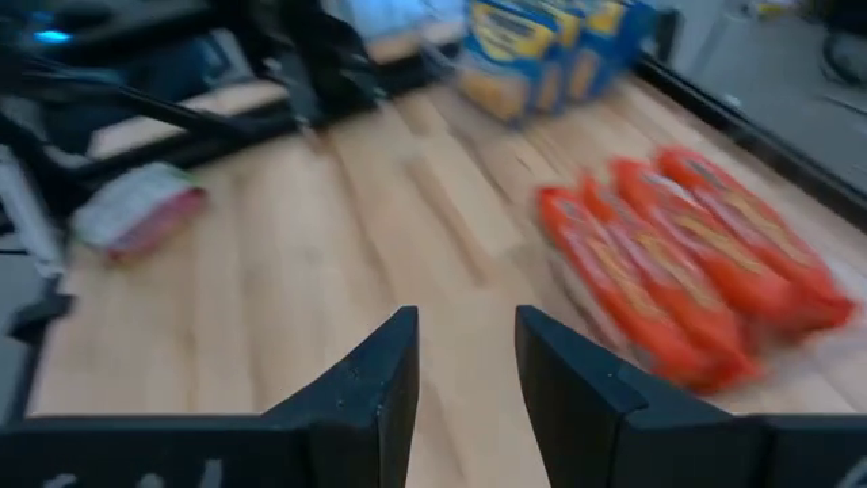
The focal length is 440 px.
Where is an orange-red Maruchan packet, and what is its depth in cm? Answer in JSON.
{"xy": [741, 210], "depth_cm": 27.1}
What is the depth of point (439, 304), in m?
0.386
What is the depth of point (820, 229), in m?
0.375
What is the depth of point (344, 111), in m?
0.583
